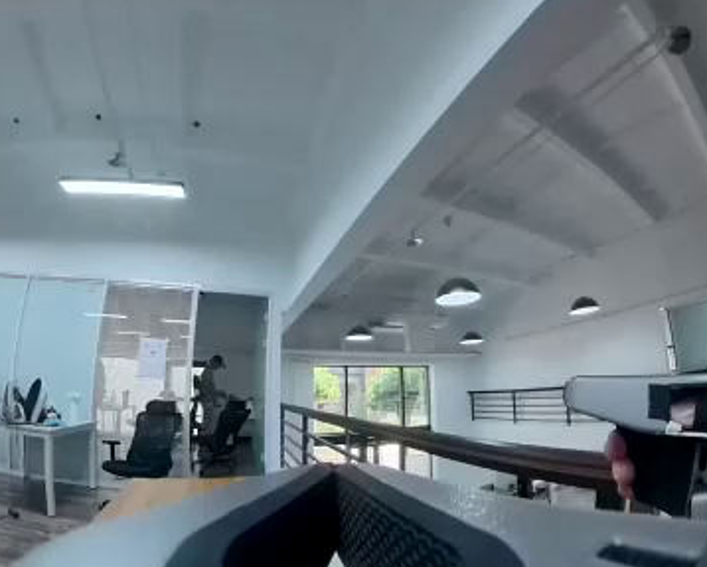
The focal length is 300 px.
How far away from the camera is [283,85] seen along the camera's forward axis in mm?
2439

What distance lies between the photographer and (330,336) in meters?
6.67

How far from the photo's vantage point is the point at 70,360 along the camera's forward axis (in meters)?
2.41

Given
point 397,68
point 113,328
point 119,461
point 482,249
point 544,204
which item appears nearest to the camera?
point 397,68

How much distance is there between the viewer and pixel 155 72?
6.674 feet

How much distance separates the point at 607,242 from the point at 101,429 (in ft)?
27.86

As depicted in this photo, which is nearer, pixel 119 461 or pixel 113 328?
pixel 119 461

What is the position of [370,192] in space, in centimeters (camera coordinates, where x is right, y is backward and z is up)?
(9.4, -162.4, 50.1)

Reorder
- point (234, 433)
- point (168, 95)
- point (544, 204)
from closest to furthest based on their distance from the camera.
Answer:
point (168, 95) < point (234, 433) < point (544, 204)

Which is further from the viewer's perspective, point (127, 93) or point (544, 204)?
point (544, 204)

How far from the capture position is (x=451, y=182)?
12.364 feet

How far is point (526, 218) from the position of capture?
4.39m

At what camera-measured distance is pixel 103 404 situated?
96.08 inches

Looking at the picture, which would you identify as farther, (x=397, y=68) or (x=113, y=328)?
(x=113, y=328)

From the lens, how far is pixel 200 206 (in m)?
3.62

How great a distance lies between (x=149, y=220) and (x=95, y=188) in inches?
50.02

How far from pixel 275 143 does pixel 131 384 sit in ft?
10.12

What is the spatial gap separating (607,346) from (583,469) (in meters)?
6.24

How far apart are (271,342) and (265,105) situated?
2.58 meters

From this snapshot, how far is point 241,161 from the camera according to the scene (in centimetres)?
300.6

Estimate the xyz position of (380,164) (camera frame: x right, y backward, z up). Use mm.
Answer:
(144, -1561, 636)

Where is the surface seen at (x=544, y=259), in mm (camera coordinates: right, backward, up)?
(3879, -5573, 555)

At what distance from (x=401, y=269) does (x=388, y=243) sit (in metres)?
0.95
